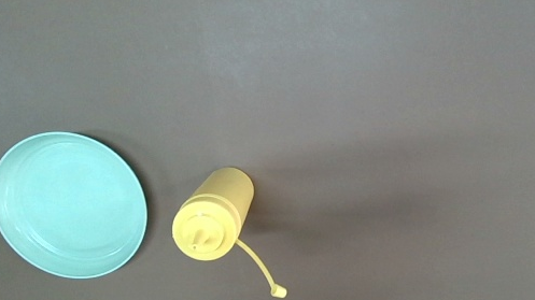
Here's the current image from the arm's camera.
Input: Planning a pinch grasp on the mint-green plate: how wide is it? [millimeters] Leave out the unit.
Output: 198
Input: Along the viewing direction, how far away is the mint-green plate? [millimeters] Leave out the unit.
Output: 553
